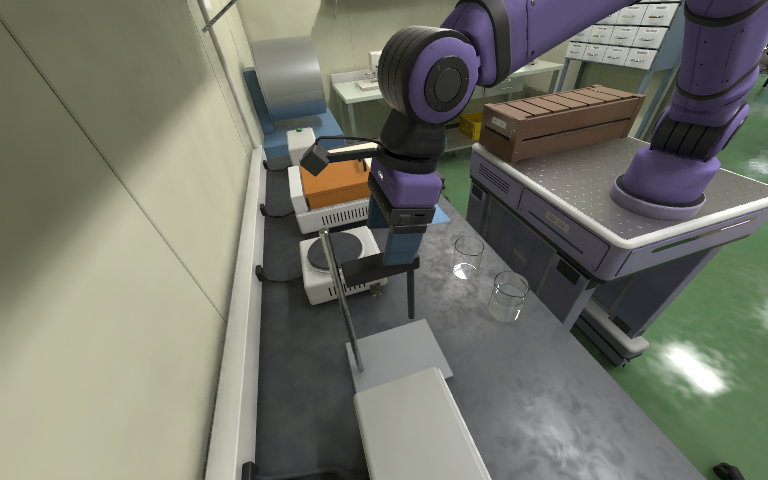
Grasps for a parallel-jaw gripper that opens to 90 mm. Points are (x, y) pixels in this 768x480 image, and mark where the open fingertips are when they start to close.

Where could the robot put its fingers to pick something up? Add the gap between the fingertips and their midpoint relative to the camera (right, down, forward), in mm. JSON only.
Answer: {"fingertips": [[487, 295], [527, 304]], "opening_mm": 79, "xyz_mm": [265, 129, 609]}

